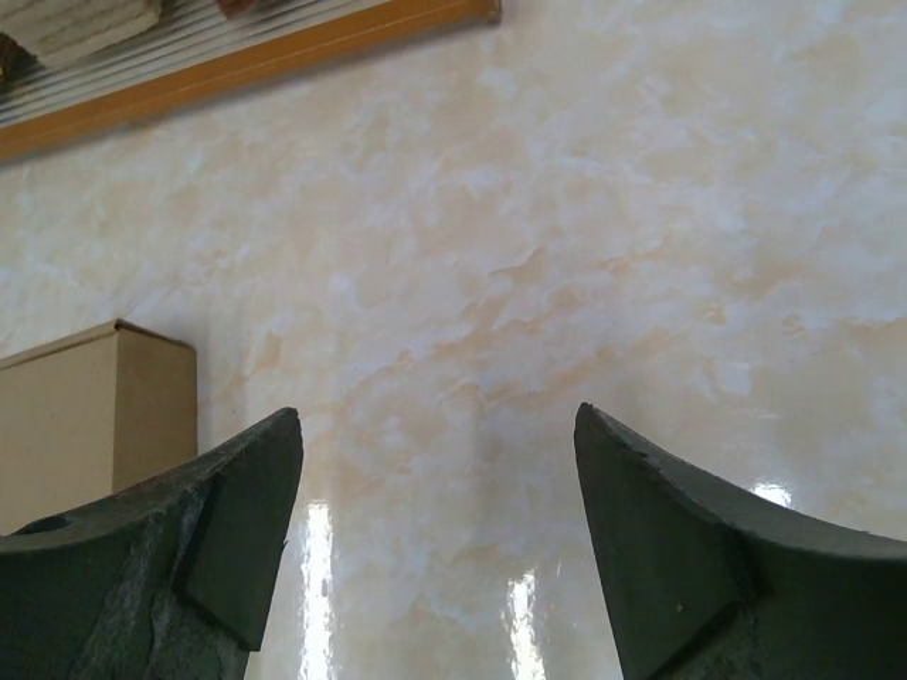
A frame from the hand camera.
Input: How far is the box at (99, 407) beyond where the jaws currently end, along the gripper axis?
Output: That'd be 0.061 meters.
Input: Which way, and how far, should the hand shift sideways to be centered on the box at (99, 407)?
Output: That's 0.159 meters left.
